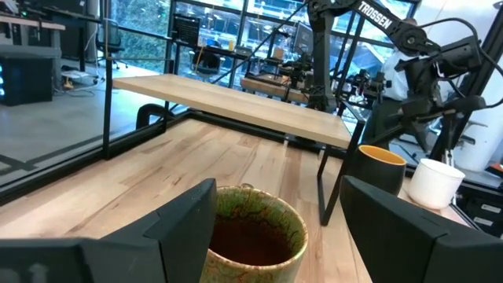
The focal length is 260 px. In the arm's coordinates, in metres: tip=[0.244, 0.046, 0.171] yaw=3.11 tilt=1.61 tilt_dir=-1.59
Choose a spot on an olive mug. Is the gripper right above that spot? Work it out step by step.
Olive mug: at (251, 235)
Where the gripper would land: below the image
Offset right in the image ≈ 0.012 m
Offset up in the image ≈ 0.114 m
Image right, in the arm's axes = (cos(yaw), sin(yaw)) = (cos(3.11), sin(3.11)) = (-1.000, 0.032)
Image up, in the arm's axes = (-sin(yaw), cos(yaw)) = (-0.032, -1.000)
Move = offset right × image right + offset up × image up = 0.012 × (-1.000, 0.032) + 0.114 × (-0.032, -1.000) = (-0.016, -0.114) m
Goal = tip + move = (0.244, 0.046) + (-0.016, -0.114) = (0.228, -0.068) m
Length of the move = √((-0.016)² + (-0.114)²) = 0.115 m
Lined up (within 0.02 m)? 0.115 ≥ 0.02, so no
